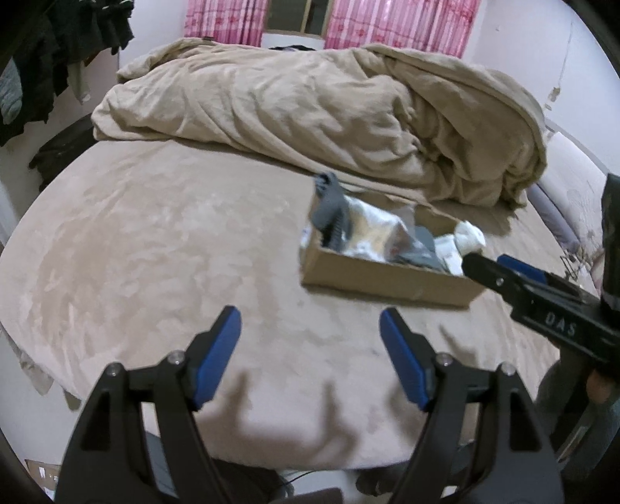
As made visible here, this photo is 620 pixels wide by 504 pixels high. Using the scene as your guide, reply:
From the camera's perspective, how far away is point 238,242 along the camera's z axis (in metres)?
0.290

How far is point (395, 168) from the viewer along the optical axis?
42.0 cm

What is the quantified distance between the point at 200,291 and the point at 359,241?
0.181 m

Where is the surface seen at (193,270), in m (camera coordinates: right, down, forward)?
(-0.131, 0.022, 0.249)

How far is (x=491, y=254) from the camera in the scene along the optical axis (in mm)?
404

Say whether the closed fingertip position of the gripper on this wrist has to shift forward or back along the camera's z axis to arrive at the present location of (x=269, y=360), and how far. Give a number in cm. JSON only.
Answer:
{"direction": "forward", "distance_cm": 7.6}

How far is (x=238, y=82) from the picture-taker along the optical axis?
1.227ft

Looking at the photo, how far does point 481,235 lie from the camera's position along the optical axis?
0.937 ft

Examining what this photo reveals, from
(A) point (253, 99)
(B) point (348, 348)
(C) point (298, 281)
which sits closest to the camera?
(B) point (348, 348)

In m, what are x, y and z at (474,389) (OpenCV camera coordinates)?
(0.061, 0.050, 0.060)

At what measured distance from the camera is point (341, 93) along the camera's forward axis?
0.361 metres

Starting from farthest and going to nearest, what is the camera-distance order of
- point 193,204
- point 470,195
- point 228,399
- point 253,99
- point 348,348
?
point 470,195, point 253,99, point 193,204, point 348,348, point 228,399

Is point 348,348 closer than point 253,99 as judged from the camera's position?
Yes

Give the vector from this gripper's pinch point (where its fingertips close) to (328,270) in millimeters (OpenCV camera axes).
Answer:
(20, -16, 108)

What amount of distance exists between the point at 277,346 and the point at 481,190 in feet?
1.941

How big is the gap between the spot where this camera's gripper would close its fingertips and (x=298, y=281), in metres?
0.138

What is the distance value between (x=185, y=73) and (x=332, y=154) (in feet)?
1.274

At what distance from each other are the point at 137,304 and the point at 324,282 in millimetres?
211

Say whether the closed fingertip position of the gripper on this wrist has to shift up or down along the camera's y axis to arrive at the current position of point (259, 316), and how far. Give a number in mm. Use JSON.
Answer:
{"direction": "down", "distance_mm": 32}

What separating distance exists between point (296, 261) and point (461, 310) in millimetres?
251

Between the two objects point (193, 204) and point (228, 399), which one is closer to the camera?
point (228, 399)

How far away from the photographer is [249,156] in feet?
1.436

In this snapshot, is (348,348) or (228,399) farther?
(348,348)

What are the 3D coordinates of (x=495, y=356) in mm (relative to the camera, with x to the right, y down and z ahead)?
(277, 156, 246)

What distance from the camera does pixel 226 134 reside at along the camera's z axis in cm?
41.2

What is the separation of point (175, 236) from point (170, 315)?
0.111 metres

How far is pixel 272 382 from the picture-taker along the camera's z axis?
19.5cm
